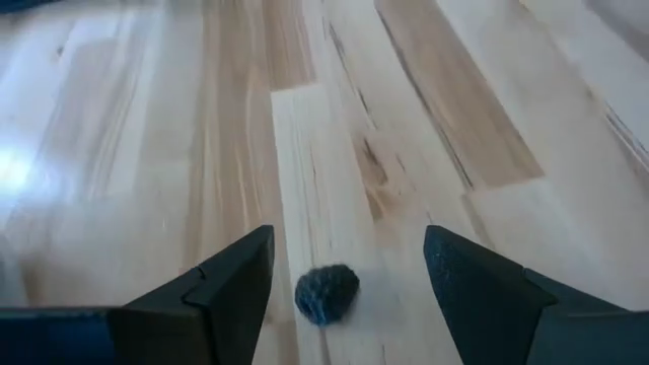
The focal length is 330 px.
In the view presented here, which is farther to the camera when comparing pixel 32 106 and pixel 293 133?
pixel 32 106

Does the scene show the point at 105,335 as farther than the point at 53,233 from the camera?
No

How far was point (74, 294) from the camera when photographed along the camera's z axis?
0.536ft

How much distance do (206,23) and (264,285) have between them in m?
0.26

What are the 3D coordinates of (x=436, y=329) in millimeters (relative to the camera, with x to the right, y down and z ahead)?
(45, 59, 133)

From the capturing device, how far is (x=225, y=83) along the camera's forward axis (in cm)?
23.1

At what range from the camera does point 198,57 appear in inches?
9.92

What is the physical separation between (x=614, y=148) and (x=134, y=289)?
0.816 feet

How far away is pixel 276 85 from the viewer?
22.2 cm

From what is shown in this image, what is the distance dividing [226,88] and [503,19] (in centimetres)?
19.7

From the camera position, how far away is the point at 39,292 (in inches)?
6.57

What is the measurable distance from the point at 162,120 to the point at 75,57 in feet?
0.44

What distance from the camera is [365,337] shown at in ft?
0.44

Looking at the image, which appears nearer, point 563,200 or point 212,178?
point 563,200

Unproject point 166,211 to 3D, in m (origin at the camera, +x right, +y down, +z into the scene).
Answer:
(-0.089, 0.014, 0.182)

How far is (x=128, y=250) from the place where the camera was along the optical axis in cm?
17.2

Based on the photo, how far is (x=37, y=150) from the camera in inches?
8.75

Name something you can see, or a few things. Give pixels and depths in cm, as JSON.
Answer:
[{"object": "small dark berry", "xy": [327, 294], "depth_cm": 12.7}]
